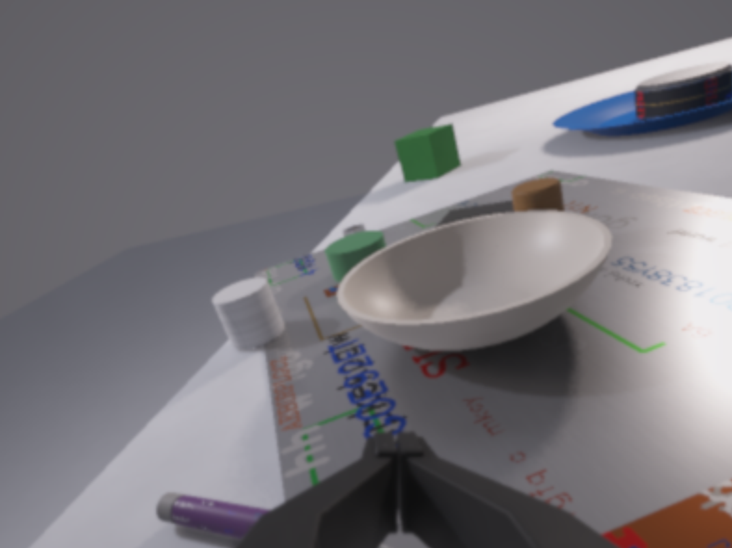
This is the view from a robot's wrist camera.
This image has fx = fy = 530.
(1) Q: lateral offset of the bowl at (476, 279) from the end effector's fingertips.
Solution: 0.057 metres to the right
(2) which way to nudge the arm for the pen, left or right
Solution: left
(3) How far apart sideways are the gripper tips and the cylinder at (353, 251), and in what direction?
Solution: 0.013 metres to the left
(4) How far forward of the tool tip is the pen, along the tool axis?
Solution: ~0.026 metres
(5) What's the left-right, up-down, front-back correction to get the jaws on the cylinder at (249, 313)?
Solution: 0.072 metres to the left, 0.033 metres up, 0.162 metres forward
